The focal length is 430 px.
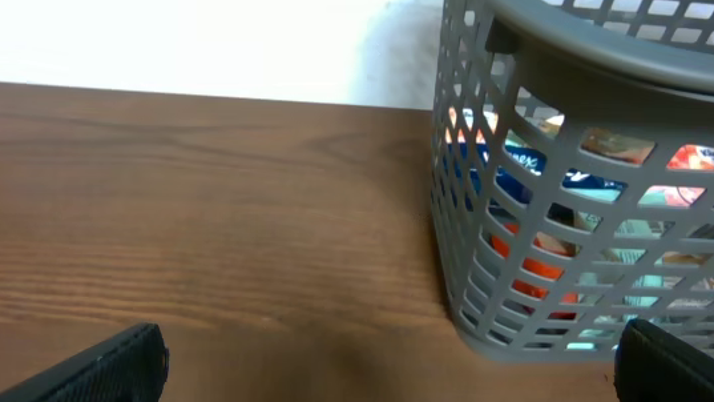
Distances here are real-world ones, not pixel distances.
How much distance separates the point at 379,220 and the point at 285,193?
10.7 centimetres

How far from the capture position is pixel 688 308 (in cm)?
26.9

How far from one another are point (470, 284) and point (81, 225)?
14.17 inches

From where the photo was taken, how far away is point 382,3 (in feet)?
1.718

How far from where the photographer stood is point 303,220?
17.52 inches

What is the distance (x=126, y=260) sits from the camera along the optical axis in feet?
1.284

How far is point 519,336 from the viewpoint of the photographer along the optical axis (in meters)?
0.308

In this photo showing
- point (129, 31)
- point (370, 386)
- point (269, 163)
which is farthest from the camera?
point (129, 31)

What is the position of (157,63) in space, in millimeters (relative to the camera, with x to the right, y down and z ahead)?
(-264, -182, 575)

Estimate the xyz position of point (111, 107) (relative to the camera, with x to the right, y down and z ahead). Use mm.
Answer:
(-318, -121, 563)

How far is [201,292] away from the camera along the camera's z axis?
374 mm

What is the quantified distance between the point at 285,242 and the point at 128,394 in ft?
1.118

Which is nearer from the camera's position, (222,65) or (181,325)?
(181,325)

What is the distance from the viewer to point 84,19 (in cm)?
53.6

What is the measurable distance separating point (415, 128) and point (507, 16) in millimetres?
427

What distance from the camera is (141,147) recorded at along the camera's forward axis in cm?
51.0

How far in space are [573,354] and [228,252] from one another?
30.9cm

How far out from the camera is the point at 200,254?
0.403 metres

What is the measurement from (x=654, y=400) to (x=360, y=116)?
1.814 feet

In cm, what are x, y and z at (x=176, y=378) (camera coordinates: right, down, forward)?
(-3.9, 3.8, 9.4)

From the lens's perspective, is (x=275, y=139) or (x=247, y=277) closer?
(x=247, y=277)

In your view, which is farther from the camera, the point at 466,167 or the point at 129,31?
the point at 129,31

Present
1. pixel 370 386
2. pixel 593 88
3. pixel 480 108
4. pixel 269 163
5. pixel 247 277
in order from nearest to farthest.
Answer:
1. pixel 593 88
2. pixel 480 108
3. pixel 370 386
4. pixel 247 277
5. pixel 269 163
